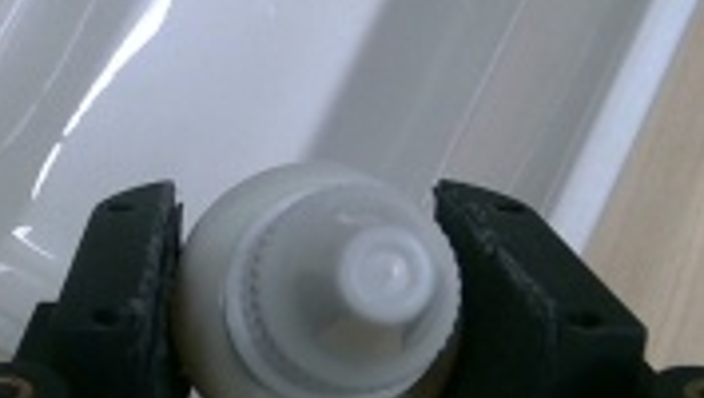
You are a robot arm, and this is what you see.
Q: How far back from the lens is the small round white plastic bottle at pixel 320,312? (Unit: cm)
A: Close to 8.0 cm.
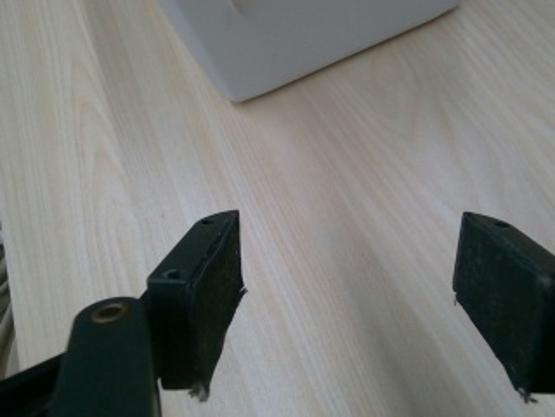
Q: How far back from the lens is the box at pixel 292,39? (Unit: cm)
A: Close to 19.1 cm.
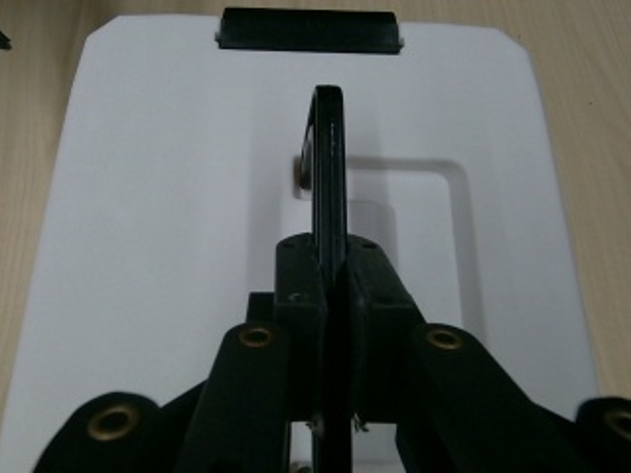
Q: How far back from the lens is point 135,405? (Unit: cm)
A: Close to 5.5 cm.
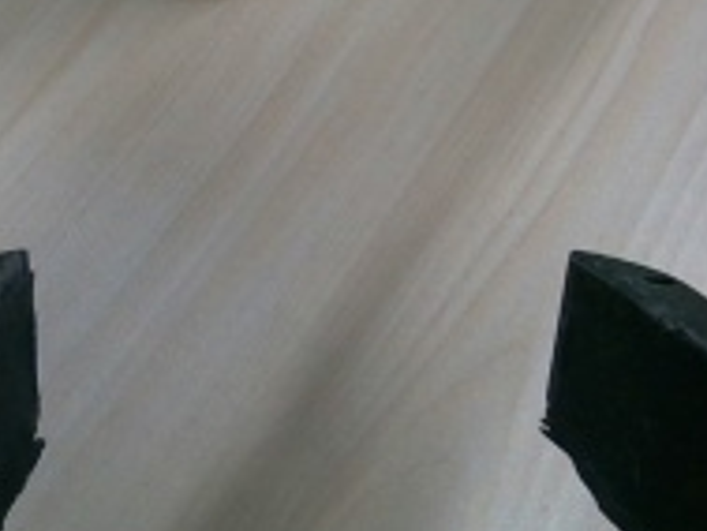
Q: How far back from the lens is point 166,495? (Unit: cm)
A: Close to 15.8 cm.
